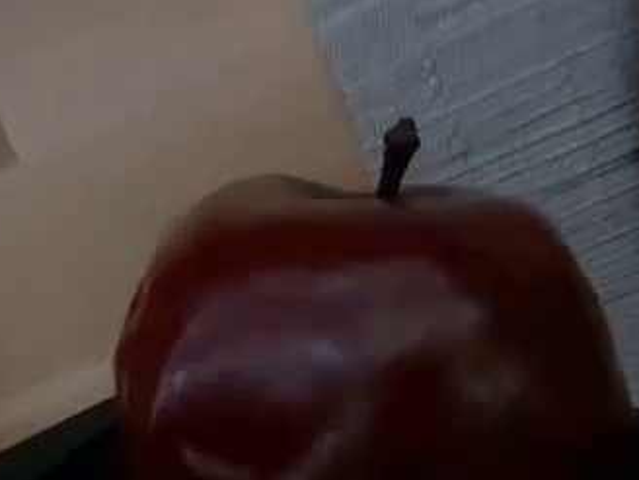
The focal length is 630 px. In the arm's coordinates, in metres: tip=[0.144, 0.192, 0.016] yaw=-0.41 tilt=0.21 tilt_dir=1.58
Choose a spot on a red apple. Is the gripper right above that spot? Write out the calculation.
Red apple: pixel (378, 414)
Where the gripper would land: (374, 432)
Offset right in the picture ≈ 0.000 m
Offset up in the picture ≈ 0.014 m
Picture right, in the arm's axes = (cos(yaw), sin(yaw)) = (cos(-0.41), sin(-0.41)) = (0.917, -0.399)
Picture up, in the arm's axes = (-sin(yaw), cos(yaw)) = (0.399, 0.917)
Move = offset right * picture right + offset up * picture up = 0.000 * (0.917, -0.399) + 0.014 * (0.399, 0.917) = (0.006, 0.013) m
Target = tip + move = (0.144, 0.192) + (0.006, 0.013) = (0.150, 0.205) m
Length of the move = sqrt(0.006^2 + 0.013^2) = 0.014 m
Lined up (within 0.02 m)? 0.014 < 0.02, so yes
